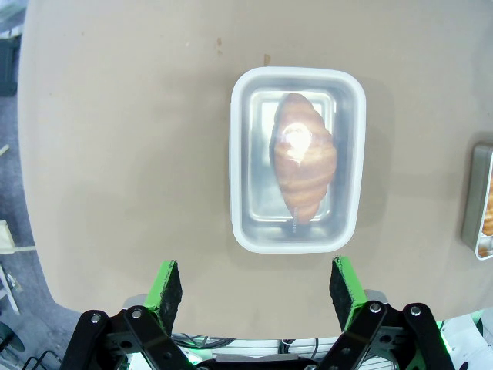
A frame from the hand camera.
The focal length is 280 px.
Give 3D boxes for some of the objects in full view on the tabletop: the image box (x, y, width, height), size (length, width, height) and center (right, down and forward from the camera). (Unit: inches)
clear plastic lidded container: [230, 67, 136, 186]; [7.8, 5.5, 2.1]; [2.1, -1.0, 11.9] in

